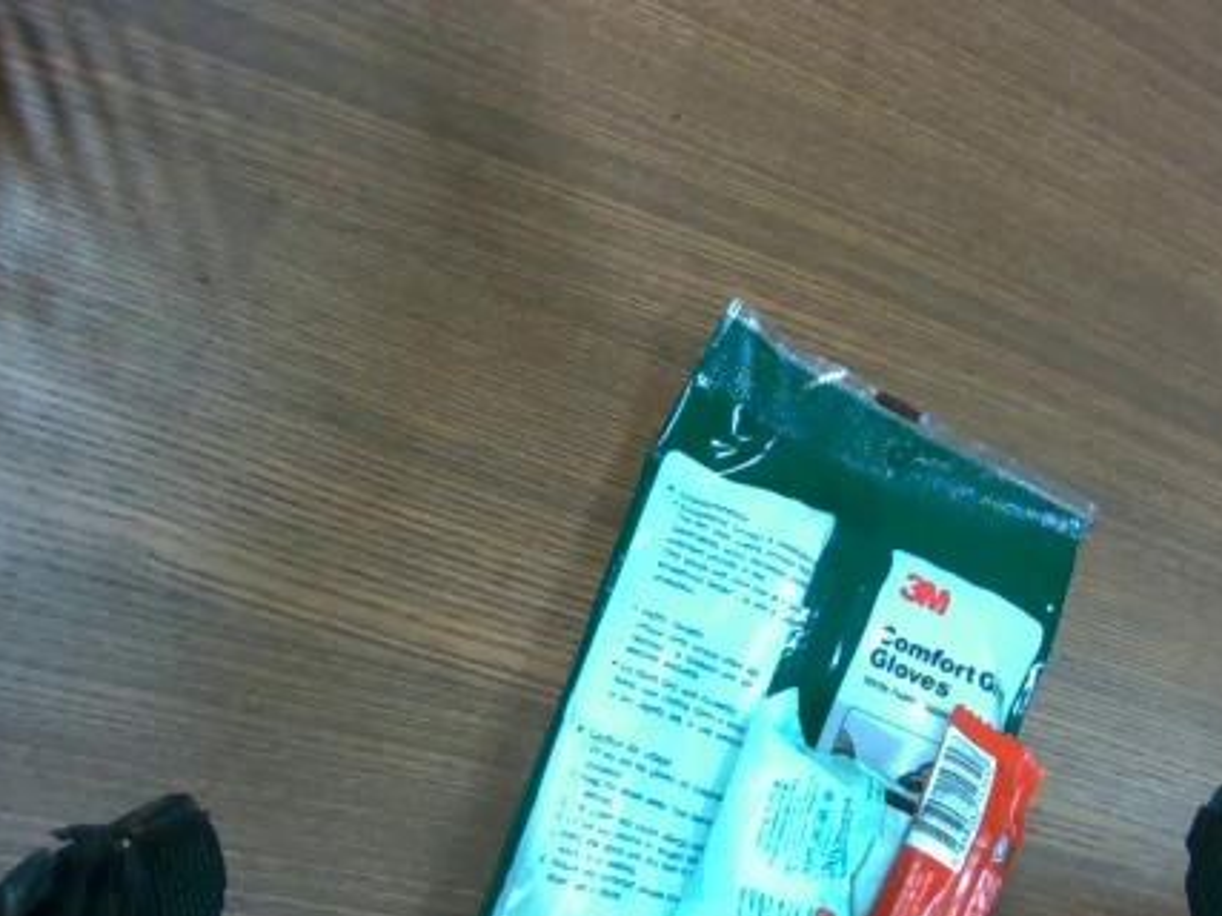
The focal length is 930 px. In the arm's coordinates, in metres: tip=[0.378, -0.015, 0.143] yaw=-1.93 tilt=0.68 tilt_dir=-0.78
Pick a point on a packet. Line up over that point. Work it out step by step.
Packet: at (839, 568)
Where the gripper would land: (510, 735)
Offset right in the image ≈ 0.088 m
Offset up in the image ≈ 0.046 m
Image right, in the arm's axes = (cos(yaw), sin(yaw)) = (cos(-1.93), sin(-1.93)) = (-0.352, -0.936)
Image up, in the arm's axes = (-sin(yaw), cos(yaw)) = (0.936, -0.352)
Move = offset right * image right + offset up * image up = 0.088 * (-0.352, -0.936) + 0.046 * (0.936, -0.352) = (0.012, -0.099) m
Goal = tip + move = (0.378, -0.015) + (0.012, -0.099) = (0.390, -0.114) m
Length of the move = sqrt(0.012^2 + (-0.099)^2) = 0.100 m
Lined up before moving (within 0.02 m)? 0.100 >= 0.02, so no
